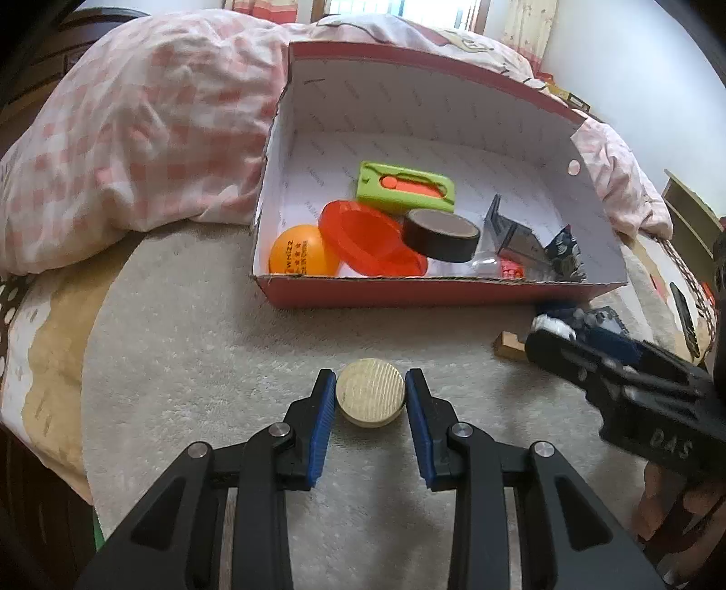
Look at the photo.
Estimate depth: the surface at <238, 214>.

0.192 meters

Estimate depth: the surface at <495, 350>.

0.159 meters

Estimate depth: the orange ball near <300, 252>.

0.133 meters

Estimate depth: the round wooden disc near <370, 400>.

0.115 meters

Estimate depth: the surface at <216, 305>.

0.155 meters

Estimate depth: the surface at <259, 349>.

0.142 meters

